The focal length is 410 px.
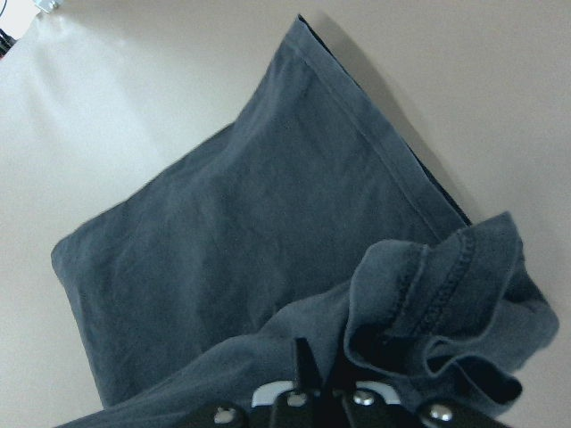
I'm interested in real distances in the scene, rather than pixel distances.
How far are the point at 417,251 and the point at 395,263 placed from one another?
0.037 feet

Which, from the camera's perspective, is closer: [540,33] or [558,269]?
[558,269]

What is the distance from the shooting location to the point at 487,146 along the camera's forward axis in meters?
0.29

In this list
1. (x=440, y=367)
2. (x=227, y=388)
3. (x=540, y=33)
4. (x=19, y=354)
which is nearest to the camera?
(x=440, y=367)

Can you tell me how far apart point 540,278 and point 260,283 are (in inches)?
7.28

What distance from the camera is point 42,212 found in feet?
1.67

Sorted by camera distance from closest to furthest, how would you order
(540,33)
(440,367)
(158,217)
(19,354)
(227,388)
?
(440,367), (227,388), (540,33), (158,217), (19,354)

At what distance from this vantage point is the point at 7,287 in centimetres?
49.9

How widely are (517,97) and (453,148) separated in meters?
0.05

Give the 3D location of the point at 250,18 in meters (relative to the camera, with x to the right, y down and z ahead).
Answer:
(-0.038, -0.205, 0.436)

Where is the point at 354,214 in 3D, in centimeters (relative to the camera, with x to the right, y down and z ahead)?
(4.8, 0.1, 29.0)

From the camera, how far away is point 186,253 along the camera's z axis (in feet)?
1.14

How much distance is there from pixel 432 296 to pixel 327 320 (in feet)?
0.16

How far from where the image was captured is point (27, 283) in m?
0.48

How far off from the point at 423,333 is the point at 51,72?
610mm

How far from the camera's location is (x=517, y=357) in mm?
204

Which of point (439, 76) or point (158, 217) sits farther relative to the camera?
point (158, 217)

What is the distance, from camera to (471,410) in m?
0.10

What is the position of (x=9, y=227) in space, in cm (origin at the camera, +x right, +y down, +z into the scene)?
(-35.8, 2.0, 53.1)

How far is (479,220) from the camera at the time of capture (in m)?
0.27

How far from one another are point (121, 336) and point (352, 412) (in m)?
0.30

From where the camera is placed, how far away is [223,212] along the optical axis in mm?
336

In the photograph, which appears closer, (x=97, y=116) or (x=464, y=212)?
(x=464, y=212)
